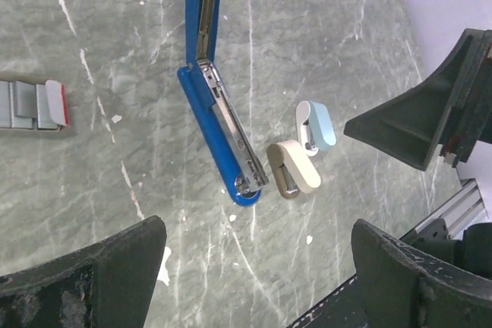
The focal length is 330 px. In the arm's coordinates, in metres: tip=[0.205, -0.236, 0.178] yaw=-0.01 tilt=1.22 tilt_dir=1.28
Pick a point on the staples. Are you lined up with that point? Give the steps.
Staples: at (5, 103)
Spot straight below the gripper: (144, 240)
Gap right in the image ≈ -0.111 m
Gap up in the image ≈ 0.092 m
Image right, in the arm's axes = (cos(yaw), sin(yaw)) = (cos(-0.01), sin(-0.01)) = (1.000, -0.010)
Image up, in the arm's axes = (-sin(yaw), cos(yaw)) = (0.010, 1.000)
Move = gap right × image right + gap up × image up = -0.111 × (1.000, -0.010) + 0.092 × (0.010, 1.000) = (-0.110, 0.093) m
New position = tip + move = (0.205, -0.236) + (-0.110, 0.093) = (0.095, -0.143) m
Distance to move = √((-0.110)² + 0.093²) = 0.144 m
Lined up (within 0.02 m)? 0.144 ≥ 0.02, so no
